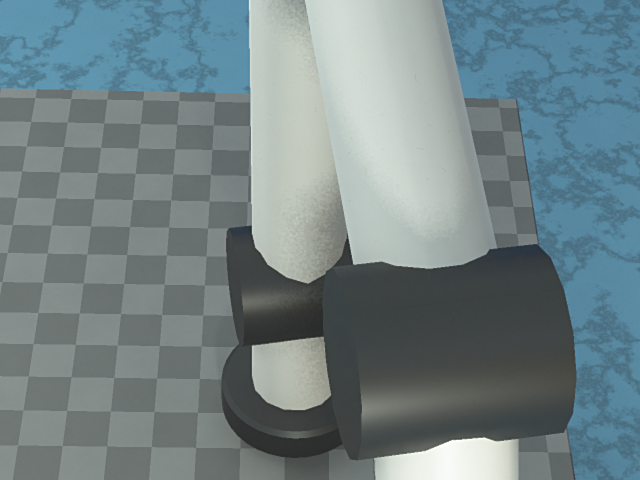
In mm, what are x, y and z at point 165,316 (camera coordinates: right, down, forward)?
(-141, 70, 1424)

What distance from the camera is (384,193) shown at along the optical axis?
2.527 ft

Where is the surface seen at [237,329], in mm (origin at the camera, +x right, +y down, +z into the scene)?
(-66, 72, 1255)

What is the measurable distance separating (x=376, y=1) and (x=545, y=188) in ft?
5.998

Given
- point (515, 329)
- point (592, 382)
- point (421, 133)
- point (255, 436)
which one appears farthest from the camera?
point (592, 382)

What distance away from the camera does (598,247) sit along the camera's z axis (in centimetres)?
250.9

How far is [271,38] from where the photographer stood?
1.067 meters

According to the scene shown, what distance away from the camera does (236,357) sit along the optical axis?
134.7 centimetres

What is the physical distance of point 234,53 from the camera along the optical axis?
282.1 centimetres

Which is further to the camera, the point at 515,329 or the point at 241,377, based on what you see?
the point at 241,377

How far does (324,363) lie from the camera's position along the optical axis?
127.8 centimetres

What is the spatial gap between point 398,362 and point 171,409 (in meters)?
0.656

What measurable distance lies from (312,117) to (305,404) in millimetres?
303

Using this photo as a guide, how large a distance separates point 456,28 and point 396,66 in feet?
7.012

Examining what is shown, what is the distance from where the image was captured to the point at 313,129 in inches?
43.67

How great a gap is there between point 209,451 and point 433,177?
0.607 metres

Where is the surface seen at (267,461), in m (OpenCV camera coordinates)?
(-0.044, 0.187, 1.314)

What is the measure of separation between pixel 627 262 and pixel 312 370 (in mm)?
1311

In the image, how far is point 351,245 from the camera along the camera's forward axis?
31.00 inches

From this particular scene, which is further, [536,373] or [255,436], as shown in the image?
[255,436]

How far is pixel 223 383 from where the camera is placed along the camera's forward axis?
133.0cm

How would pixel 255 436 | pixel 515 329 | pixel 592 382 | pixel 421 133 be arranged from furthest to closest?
pixel 592 382 → pixel 255 436 → pixel 421 133 → pixel 515 329

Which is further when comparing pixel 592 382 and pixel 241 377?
pixel 592 382
